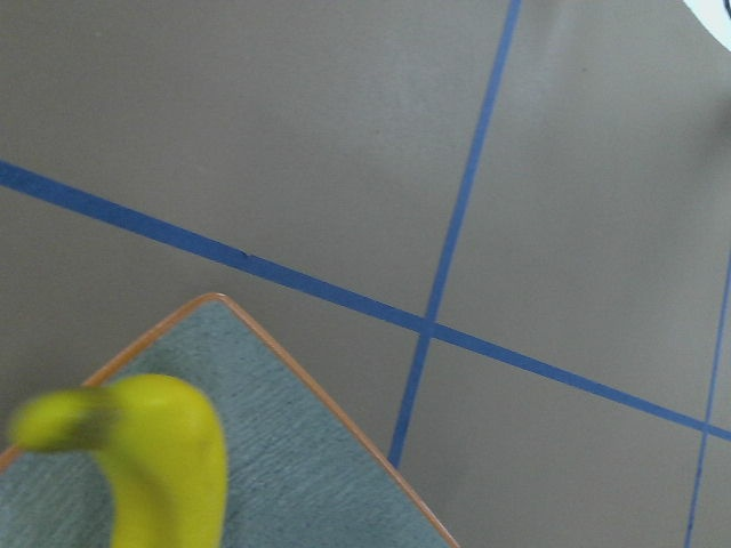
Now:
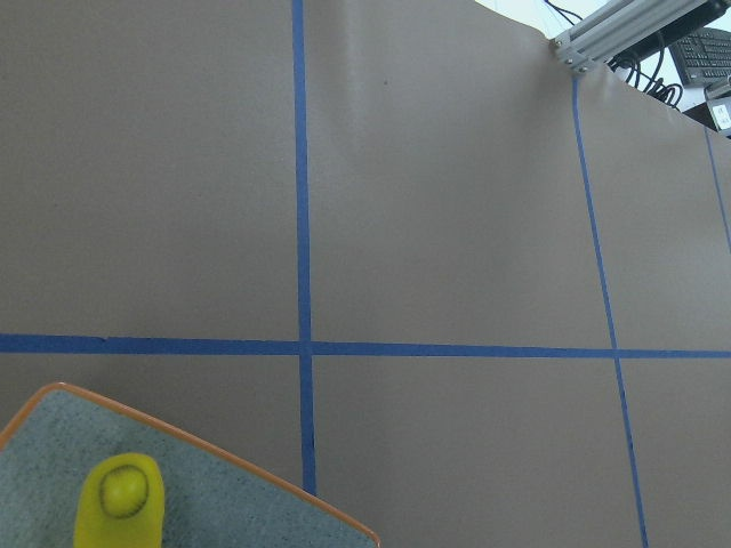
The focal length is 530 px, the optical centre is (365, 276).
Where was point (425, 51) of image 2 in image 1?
[630, 48]
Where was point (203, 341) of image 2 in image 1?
[337, 289]
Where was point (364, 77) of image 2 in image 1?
[566, 56]
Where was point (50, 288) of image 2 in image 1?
[211, 184]
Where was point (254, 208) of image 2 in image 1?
[422, 163]
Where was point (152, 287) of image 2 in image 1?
[306, 215]
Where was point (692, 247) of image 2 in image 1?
out of view
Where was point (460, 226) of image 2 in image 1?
[607, 248]
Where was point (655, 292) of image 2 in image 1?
out of view
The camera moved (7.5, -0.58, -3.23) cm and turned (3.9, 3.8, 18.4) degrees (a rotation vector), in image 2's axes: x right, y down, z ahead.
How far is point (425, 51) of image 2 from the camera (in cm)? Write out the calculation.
In image 1: (630, 48)
Lens distortion: small
Without the rotation = (630, 48) rotated by (-3.9, -3.8, -18.4) degrees = (507, 32)
Shift in x = 507 - 425 = 82 px
Pixels from centre = 507 - 365 = 142 px
Depth = (focal length * move right - pixels from centre * move ahead) / shift = (530 * 7.5 - 142 * (-3.23)) / 82 = (3975 - (-458.66)) / 82 = 4433.66 / 82 = 54.1 cm
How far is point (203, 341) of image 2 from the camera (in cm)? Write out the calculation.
In image 1: (337, 289)
Lens distortion: small
Without the rotation = (337, 289) rotated by (-3.9, -3.8, -18.4) degrees = (313, 339)
Shift in x = 313 - 203 = 110 px
Pixels from centre = 313 - 365 = -52 px
Depth = (focal length * move right - pixels from centre * move ahead) / shift = (530 * 7.5 - (-52) * (-3.23)) / 110 = (3975 - 167.96) / 110 = 3807.04 / 110 = 34.6 cm
